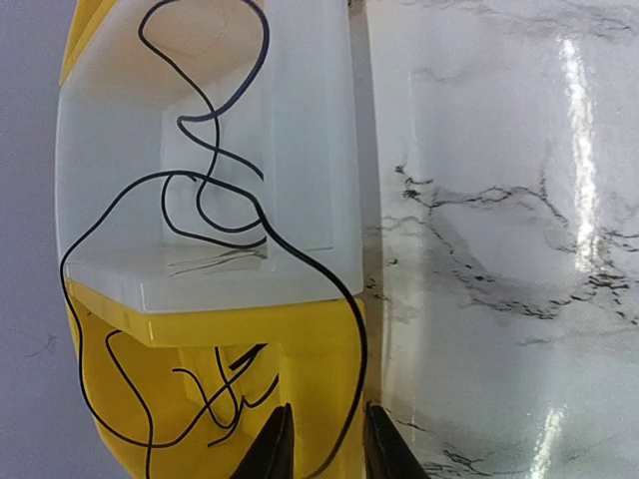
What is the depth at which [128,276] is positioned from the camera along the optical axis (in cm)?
9.2

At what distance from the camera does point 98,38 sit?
0.109 m

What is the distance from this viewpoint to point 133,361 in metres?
0.195

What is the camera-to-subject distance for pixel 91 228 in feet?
0.567

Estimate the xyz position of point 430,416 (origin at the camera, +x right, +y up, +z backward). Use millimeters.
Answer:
(44, -71, -124)

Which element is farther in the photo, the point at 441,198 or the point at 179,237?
the point at 179,237

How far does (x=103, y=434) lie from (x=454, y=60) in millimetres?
285

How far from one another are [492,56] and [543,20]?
2.5 centimetres

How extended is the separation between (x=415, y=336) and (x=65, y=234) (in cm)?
19.7

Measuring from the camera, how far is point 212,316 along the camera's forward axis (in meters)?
0.091

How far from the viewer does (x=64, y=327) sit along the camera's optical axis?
0.267 meters

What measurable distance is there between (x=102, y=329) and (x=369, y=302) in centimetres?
16.8

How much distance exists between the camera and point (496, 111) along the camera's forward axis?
0.098 m

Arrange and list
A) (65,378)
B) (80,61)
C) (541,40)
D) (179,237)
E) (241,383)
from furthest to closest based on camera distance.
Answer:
(65,378), (179,237), (241,383), (80,61), (541,40)

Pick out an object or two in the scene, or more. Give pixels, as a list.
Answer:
- separate thin black wire [364,353]

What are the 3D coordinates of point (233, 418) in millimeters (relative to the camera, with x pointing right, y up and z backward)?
(-58, -108, -188)

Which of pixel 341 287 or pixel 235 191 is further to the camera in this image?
pixel 235 191

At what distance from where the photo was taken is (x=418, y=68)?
0.112 meters
